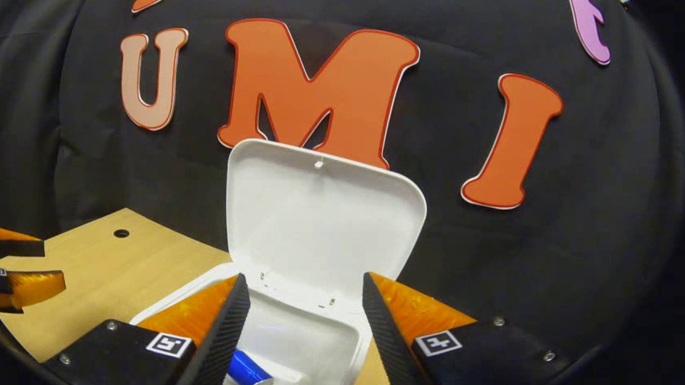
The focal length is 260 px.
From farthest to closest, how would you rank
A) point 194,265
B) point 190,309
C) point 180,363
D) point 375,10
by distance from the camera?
point 194,265 > point 375,10 > point 190,309 > point 180,363

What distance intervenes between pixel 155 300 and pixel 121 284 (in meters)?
0.109

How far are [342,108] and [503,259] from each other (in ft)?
1.623

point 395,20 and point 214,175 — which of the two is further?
point 214,175

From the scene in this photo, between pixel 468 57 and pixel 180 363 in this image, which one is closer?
pixel 180 363

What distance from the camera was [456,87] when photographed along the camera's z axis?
37.0 cm

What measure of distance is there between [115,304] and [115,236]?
314mm

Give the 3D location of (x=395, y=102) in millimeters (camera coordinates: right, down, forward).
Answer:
(91, -162, 400)

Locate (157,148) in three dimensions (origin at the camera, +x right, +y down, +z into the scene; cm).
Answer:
(-45.3, -12.6, 53.5)

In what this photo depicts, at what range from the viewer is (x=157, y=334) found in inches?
2.32

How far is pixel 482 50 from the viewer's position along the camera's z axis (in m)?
0.328

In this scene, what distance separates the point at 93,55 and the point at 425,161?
1.004 m

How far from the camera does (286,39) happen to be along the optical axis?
0.370 meters

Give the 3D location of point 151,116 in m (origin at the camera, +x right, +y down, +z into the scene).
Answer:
(-0.456, -0.212, 0.497)

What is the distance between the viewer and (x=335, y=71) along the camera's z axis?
38.6 centimetres

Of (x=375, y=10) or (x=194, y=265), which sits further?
(x=194, y=265)

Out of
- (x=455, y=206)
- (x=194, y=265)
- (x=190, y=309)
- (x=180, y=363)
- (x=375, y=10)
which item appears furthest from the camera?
(x=194, y=265)

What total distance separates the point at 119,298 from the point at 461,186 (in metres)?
0.747

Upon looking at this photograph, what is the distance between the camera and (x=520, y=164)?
1.321 feet

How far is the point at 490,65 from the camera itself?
1.108ft

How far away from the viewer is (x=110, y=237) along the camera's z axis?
1.810 feet

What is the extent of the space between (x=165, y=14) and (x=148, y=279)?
2.368 ft

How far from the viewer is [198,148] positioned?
0.506 metres
